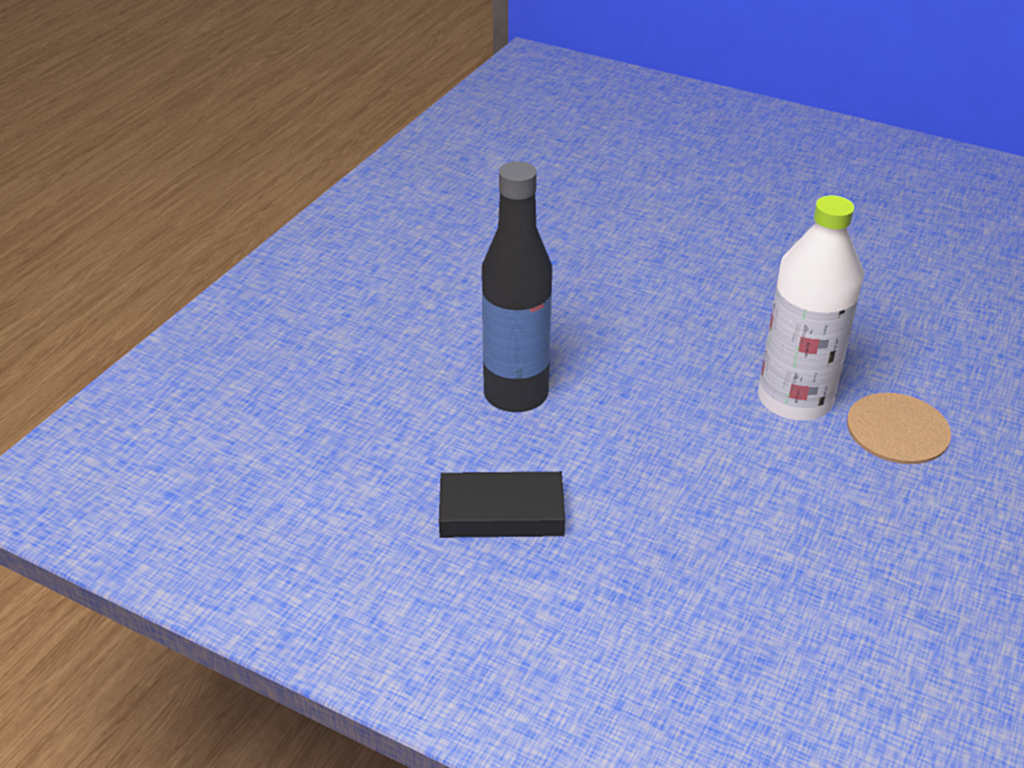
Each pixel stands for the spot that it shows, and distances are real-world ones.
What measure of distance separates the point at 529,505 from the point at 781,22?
31.77 inches

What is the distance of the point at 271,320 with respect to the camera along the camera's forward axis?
1192 mm

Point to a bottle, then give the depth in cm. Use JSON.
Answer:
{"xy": [812, 316], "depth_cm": 100.9}

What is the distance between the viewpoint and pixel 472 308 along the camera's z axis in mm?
1208

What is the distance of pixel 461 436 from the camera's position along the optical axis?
1.066 m

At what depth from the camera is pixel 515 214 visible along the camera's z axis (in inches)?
38.26

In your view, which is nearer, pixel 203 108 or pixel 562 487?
pixel 562 487

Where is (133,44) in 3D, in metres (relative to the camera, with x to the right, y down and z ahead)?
(-0.952, -0.854, 3.052)

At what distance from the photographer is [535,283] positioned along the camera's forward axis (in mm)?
1003

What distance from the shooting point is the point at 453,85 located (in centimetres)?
288.9

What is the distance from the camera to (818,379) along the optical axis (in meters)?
1.053

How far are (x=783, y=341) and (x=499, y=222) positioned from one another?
267 millimetres

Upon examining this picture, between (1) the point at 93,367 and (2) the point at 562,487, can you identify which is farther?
(1) the point at 93,367

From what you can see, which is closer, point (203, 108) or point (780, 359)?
point (780, 359)

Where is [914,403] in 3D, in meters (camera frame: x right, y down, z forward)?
(0.364, 0.018, 1.096)

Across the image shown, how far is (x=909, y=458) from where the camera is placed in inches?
41.01

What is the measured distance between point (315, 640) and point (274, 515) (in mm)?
135

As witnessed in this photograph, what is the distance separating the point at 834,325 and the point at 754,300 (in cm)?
20.8

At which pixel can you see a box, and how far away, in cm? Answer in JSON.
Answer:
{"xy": [501, 504], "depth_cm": 97.5}
